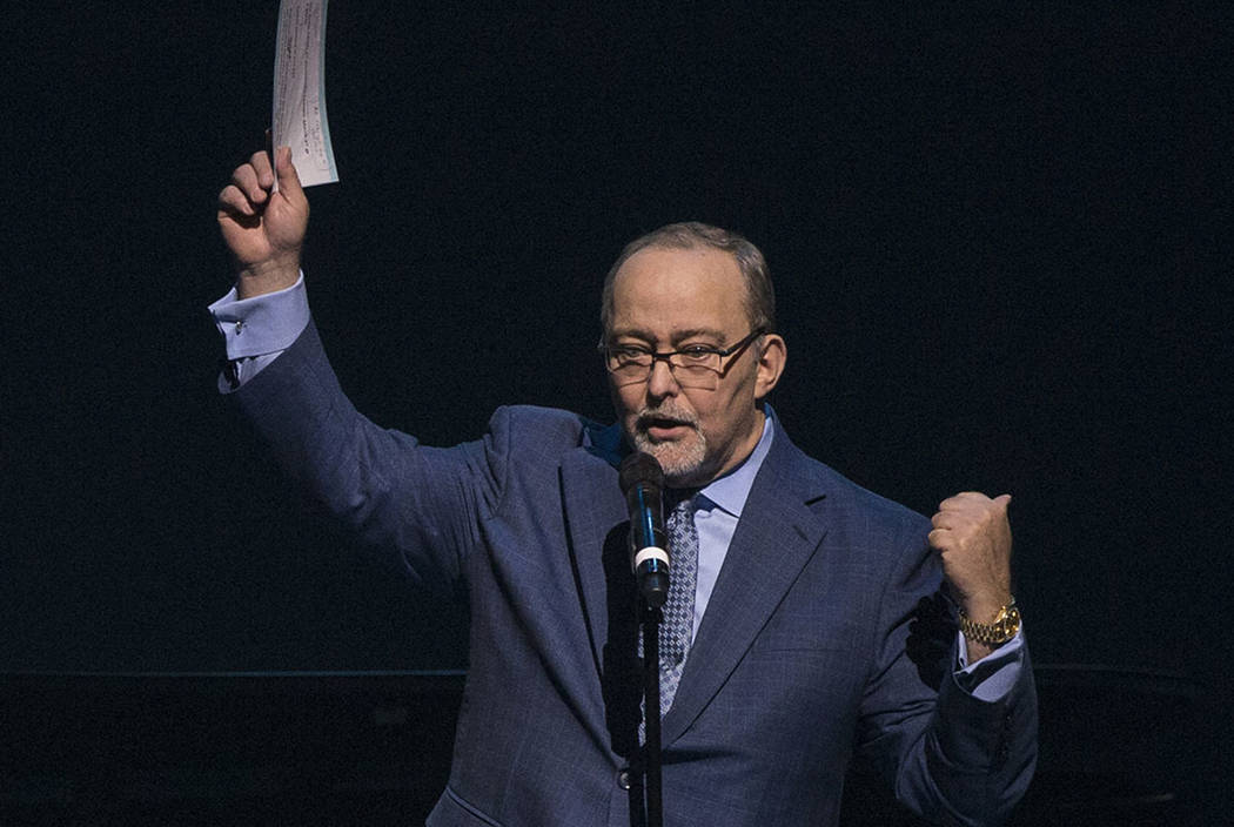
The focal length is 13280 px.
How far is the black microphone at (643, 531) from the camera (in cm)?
1261.9
